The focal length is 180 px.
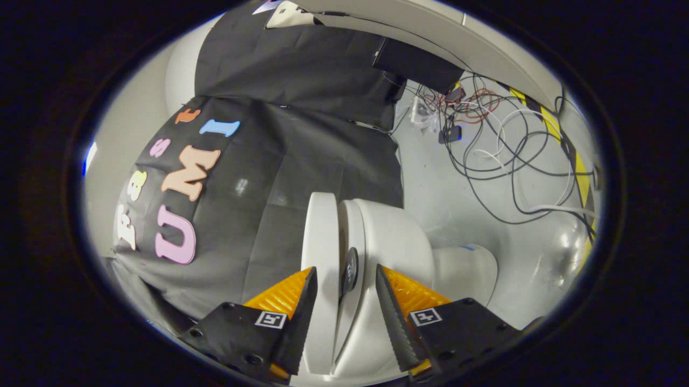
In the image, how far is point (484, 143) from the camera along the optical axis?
378 millimetres

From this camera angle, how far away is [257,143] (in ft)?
2.883

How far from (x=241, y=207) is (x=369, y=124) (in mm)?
1024

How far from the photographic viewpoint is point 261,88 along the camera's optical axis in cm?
91.8

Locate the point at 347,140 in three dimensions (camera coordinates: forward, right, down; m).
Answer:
(1.021, 0.000, -0.426)

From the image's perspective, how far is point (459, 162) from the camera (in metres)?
0.500

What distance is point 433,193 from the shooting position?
2.099 feet

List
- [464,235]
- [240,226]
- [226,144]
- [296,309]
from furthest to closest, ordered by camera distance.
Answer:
[226,144]
[240,226]
[464,235]
[296,309]

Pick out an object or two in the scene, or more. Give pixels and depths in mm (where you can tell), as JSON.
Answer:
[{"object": "toilet lid", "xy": [320, 252]}, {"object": "grey floor", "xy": [447, 188], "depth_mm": 558}, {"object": "seat", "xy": [353, 226]}]

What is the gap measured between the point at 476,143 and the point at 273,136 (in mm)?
1026

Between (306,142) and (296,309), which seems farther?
(306,142)

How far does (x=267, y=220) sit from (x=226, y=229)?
20.9 cm

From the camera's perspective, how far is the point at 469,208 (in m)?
0.436

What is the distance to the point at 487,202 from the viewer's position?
36.9 cm

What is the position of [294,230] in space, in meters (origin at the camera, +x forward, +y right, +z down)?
(0.740, -0.234, 0.152)

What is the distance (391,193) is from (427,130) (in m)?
0.418

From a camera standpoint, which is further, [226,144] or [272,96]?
[272,96]

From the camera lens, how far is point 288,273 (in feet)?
2.120
